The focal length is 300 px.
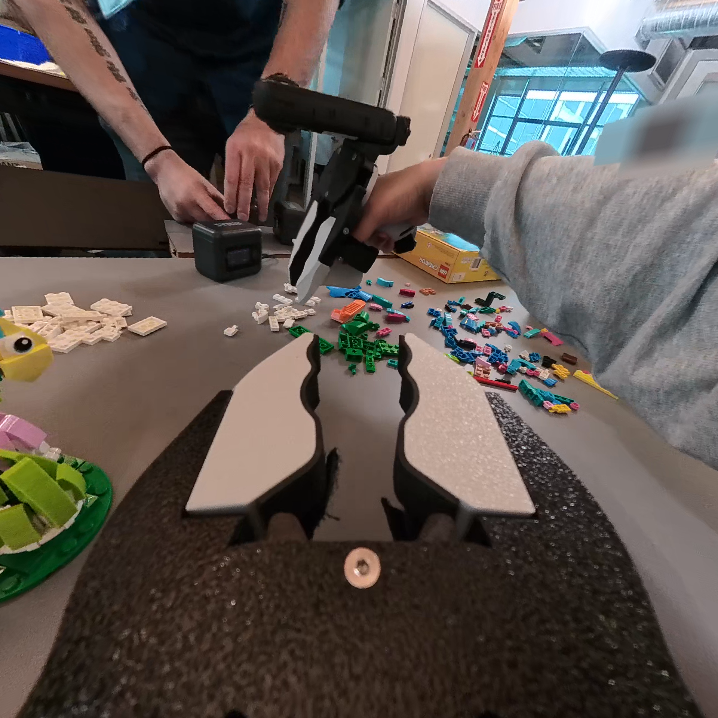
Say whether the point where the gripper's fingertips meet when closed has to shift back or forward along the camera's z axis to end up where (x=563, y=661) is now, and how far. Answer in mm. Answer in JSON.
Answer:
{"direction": "back", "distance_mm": 103}

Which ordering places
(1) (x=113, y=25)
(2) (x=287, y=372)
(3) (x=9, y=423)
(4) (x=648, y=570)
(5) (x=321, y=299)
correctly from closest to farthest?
(2) (x=287, y=372) < (3) (x=9, y=423) < (4) (x=648, y=570) < (5) (x=321, y=299) < (1) (x=113, y=25)

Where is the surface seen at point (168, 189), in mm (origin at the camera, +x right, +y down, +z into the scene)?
(-286, -254, 451)

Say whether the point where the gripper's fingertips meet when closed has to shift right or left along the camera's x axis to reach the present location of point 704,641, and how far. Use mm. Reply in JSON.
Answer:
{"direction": "right", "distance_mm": 178}

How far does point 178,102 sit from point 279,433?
2.615ft

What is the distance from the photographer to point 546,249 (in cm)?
22.5

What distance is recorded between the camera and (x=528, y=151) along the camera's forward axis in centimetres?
22.7

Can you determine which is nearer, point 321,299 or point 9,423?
point 9,423

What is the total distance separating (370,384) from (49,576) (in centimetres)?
21.1

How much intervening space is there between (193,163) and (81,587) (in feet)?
2.764

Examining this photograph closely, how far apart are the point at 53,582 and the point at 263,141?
51.3cm

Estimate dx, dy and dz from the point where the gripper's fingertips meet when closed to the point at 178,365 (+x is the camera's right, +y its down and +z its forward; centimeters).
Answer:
(-14.4, 1.4, 9.5)

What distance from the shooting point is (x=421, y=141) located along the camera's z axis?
4395 mm

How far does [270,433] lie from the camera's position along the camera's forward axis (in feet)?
0.257

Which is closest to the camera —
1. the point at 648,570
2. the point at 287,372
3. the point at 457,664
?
the point at 457,664

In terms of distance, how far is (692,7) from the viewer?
10.393 feet

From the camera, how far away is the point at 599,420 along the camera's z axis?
29.9cm

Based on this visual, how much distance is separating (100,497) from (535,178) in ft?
1.107

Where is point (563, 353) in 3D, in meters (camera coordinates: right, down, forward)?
(0.269, -0.007, 0.397)

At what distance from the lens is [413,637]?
0.139ft

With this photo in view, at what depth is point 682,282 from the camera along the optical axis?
0.167 meters

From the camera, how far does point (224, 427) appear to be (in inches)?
3.15

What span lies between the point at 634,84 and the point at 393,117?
21.093ft

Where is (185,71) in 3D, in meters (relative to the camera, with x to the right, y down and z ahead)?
(-0.321, -0.531, 0.557)

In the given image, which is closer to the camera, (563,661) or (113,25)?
(563,661)

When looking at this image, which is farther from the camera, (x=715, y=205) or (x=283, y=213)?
(x=283, y=213)

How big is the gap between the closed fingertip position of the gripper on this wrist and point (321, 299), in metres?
0.261
